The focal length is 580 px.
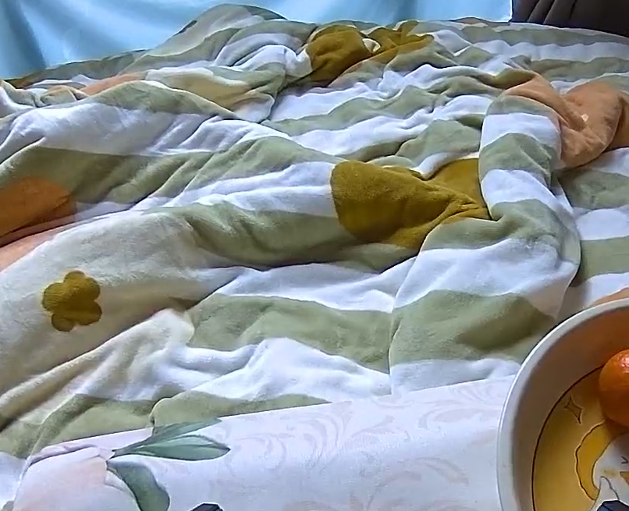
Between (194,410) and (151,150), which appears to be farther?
(151,150)

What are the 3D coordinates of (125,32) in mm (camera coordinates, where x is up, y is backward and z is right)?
(536, -1253, -452)

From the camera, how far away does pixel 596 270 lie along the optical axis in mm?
566

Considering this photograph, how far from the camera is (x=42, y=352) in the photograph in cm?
53.8

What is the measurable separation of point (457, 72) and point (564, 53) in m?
0.278

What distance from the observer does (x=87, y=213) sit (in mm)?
689

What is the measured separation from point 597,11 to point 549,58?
1.179ft

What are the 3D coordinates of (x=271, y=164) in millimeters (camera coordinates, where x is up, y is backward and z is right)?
(107, -674, -51)

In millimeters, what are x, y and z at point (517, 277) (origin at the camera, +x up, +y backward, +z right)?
(-16, -480, 173)

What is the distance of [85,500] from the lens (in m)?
0.243

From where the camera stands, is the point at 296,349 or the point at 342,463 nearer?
the point at 342,463

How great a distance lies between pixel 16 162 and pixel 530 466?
676 mm

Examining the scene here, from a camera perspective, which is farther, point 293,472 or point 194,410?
point 194,410

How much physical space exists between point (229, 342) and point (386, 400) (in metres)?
0.281

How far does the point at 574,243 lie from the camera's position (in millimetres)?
564

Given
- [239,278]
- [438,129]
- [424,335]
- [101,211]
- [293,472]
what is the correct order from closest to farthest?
1. [293,472]
2. [424,335]
3. [239,278]
4. [101,211]
5. [438,129]

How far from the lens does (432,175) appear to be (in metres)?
0.707

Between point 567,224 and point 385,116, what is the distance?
33.2 centimetres

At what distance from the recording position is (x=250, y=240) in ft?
2.000

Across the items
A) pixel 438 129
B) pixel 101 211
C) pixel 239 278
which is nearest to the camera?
pixel 239 278

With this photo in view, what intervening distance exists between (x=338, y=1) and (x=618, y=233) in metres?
0.920

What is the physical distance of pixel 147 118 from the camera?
74.5 centimetres

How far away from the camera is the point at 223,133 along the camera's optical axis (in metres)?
0.742
